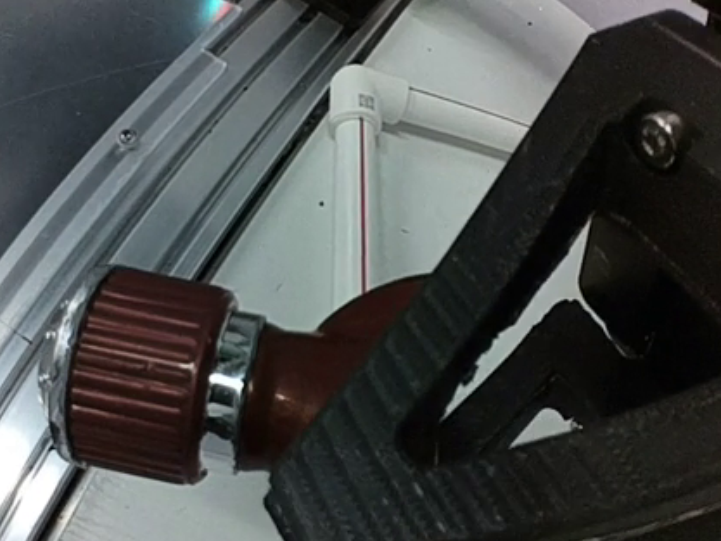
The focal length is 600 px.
How far off is pixel <222, 237> from whoever took this picture?
=> Approximately 31.8 cm.
Determine whether pixel <597, 89> is positioned at a distance of less than 3.4 cm from the camera. Write 1 for yes and 0 for no.
=> 0
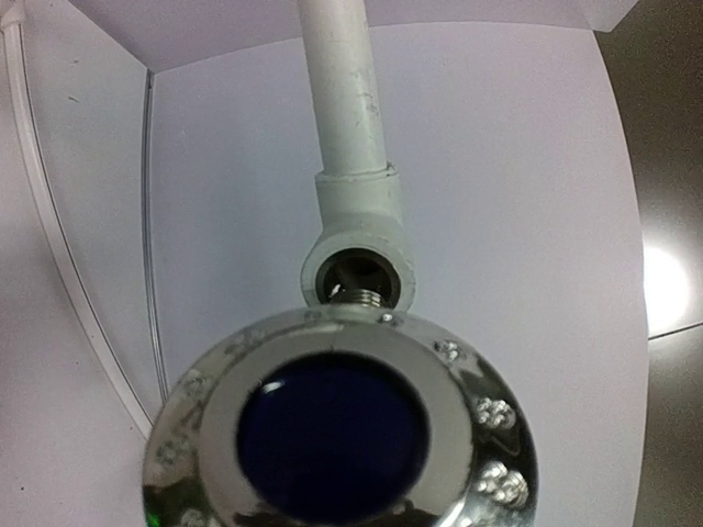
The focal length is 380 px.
How far off is pixel <454, 293> from whoever took this picture?
=> Approximately 60.1 cm.
Determine whether pixel <149, 232> is positioned at a distance of less than 100 cm from the camera. Write 1 for yes and 0 for no.
=> 1
